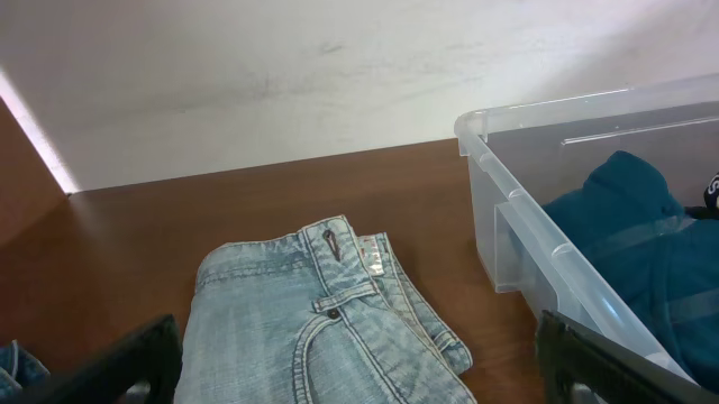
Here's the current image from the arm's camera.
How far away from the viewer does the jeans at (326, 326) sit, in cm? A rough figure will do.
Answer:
27 centimetres
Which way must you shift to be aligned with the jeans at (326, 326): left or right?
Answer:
Left
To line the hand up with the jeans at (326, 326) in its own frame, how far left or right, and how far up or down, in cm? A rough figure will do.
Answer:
Left: 2 centimetres; down: 13 centimetres
